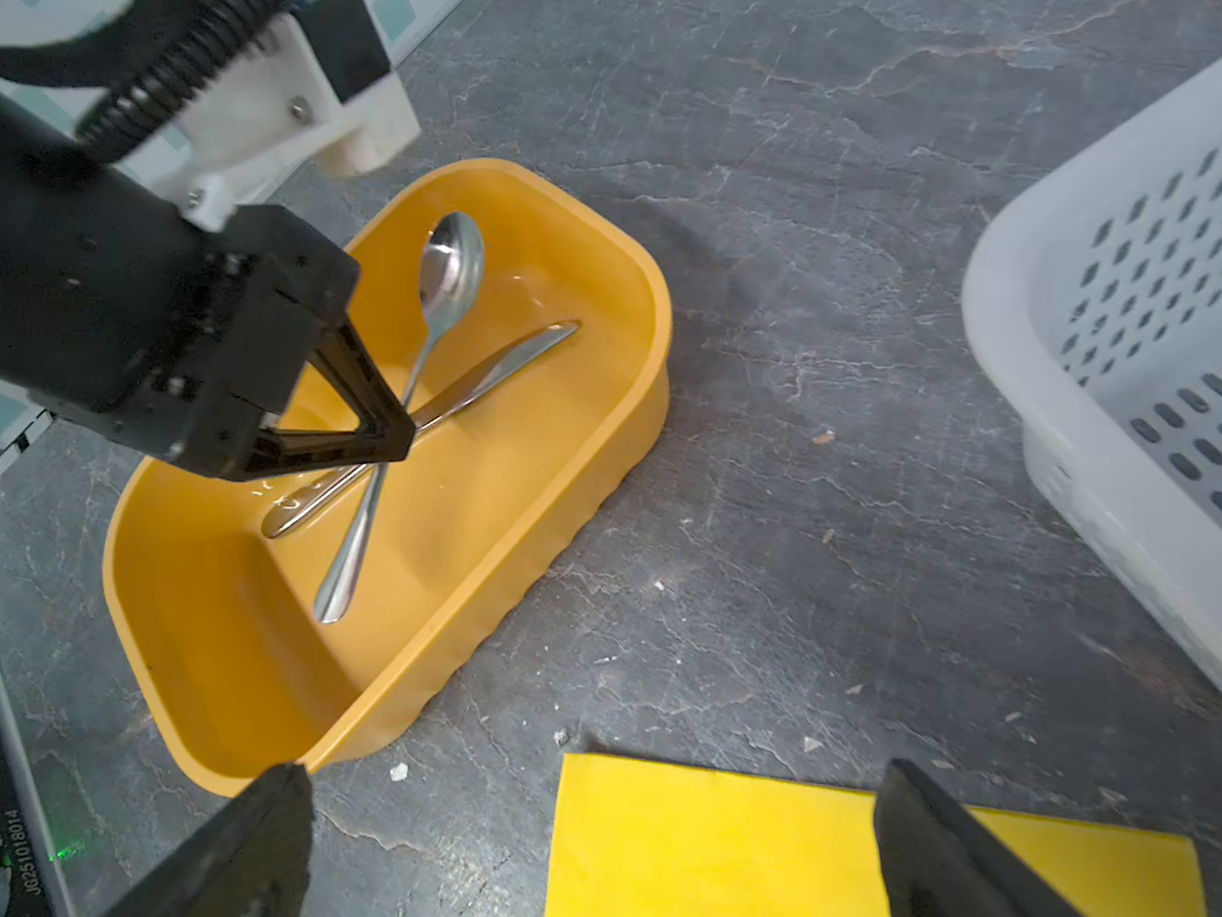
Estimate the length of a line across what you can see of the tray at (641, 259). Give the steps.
Actual size ≈ 24.5 cm
Opposite edges: (154, 722), (620, 231)
Size in pixels = √((620 - 154)² + (722 - 231)²) = 677 px
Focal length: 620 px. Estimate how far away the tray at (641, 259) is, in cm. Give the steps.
Distance = focal length × actual size / size in pixels = 620 × 24.5 / 677 = 22.4 cm
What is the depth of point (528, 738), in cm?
25.2
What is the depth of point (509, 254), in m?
0.320
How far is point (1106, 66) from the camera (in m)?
0.283
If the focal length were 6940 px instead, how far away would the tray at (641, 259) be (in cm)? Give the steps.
Distance = focal length × actual size / size in pixels = 6940 × 24.5 / 677 = 251.2 cm
